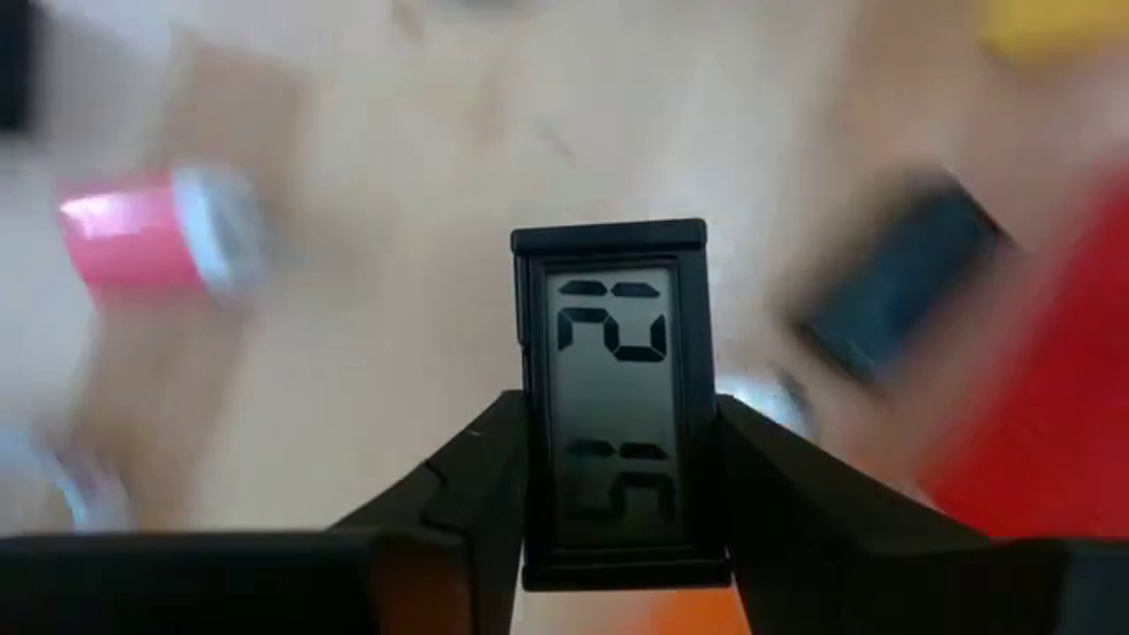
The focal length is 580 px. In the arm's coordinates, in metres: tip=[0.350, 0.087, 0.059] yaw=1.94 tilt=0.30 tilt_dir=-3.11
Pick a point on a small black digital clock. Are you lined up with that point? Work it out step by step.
Small black digital clock: pixel (616, 397)
Where the gripper would land: (621, 416)
Gap right in the picture: about -0.005 m
Gap up in the picture: about 0.007 m
Picture right, in the arm's axes = (cos(yaw), sin(yaw)) = (cos(1.94), sin(1.94)) = (-0.361, 0.933)
Picture up, in the arm's axes = (-sin(yaw), cos(yaw)) = (-0.933, -0.361)
Move = gap right * picture right + gap up * picture up = -0.005 * (-0.361, 0.933) + 0.007 * (-0.933, -0.361) = (-0.005, -0.007) m
Target = tip + move = (0.350, 0.087) + (-0.005, -0.007) = (0.345, 0.080) m
Length of the move = sqrt((-0.005)^2 + (-0.007)^2) = 0.009 m
Lined up (within 0.02 m)? 0.009 < 0.02, so yes
